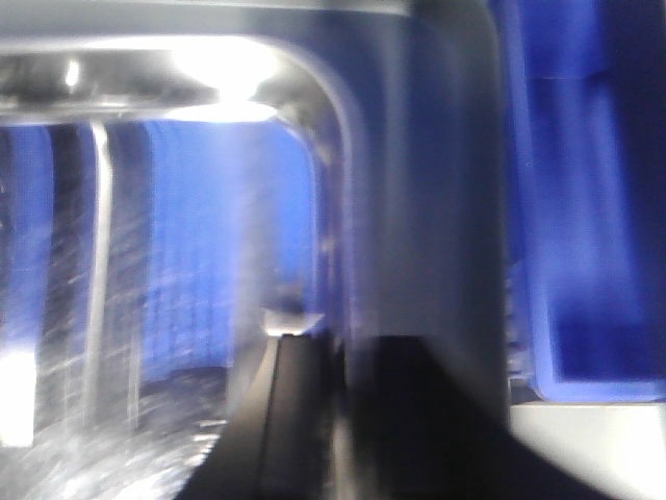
Q1. Range to the spot at pixel column 80, row 393? Use cm. Reply in plain English.
A1. The distance from the camera to the spot at pixel column 80, row 393 is 18 centimeters.

Q2. How much distance lies between the spot at pixel column 367, row 42 and the spot at pixel column 338, row 435, point to point? Use cm. Reply in plain English.
A2. The estimated distance from the spot at pixel column 338, row 435 to the spot at pixel column 367, row 42 is 10 centimeters.

Q3. Is the spot at pixel column 338, row 435 further away from the camera than the spot at pixel column 127, row 88? Return a boolean.
A3. False

Q4. What is the depth value of the spot at pixel column 195, row 339? Use cm. Reply in plain English.
A4. The photo places the spot at pixel column 195, row 339 at a depth of 18 centimeters.

Q5. Say whether the spot at pixel column 2, row 36 is located less than 20 centimeters from the camera that shot this. Return a boolean.
A5. True

Q6. Could you estimate how far the spot at pixel column 230, row 297 is from the camera? Use cm. Reply in plain English.
A6. The estimated depth of the spot at pixel column 230, row 297 from the camera is 18 centimeters.

